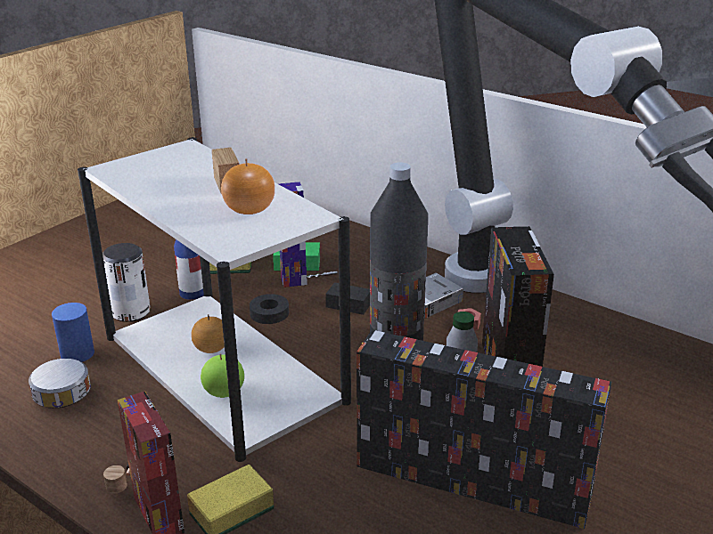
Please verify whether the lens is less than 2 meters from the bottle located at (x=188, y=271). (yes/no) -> Yes.
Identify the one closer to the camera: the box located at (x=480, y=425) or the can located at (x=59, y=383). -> The box.
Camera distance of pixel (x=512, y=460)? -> Approximately 1.07 meters.
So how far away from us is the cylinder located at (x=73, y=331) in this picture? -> Approximately 1.35 meters.
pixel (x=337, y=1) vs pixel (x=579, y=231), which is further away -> Pixel (x=337, y=1).
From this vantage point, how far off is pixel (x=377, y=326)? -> Approximately 1.38 meters.
